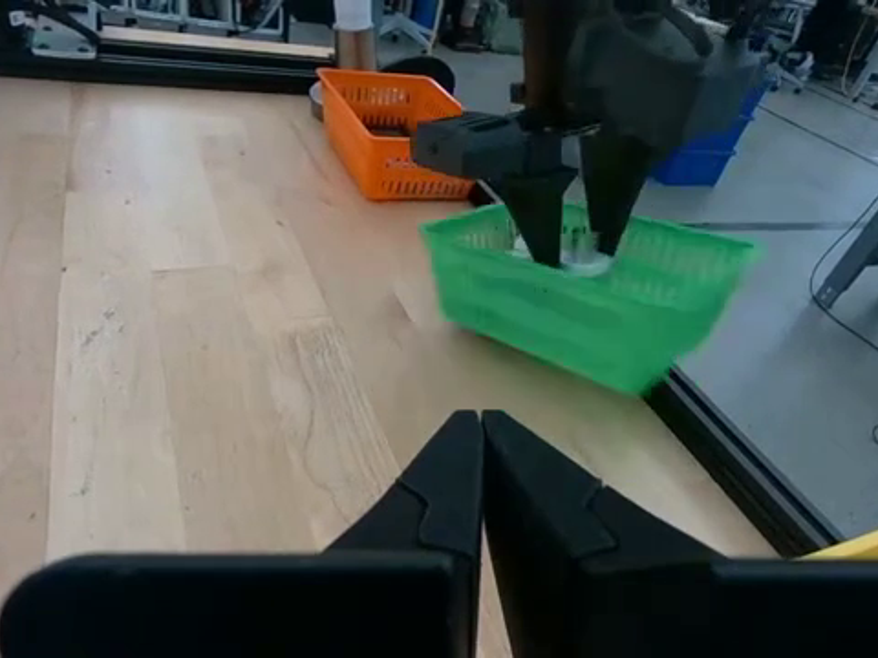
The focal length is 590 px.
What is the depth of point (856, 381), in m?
1.934
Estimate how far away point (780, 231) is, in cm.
279.9
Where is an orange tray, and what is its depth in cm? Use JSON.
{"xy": [370, 99], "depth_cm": 55.3}
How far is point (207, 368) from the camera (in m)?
0.297
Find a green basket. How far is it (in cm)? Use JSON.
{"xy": [613, 322], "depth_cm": 29.5}
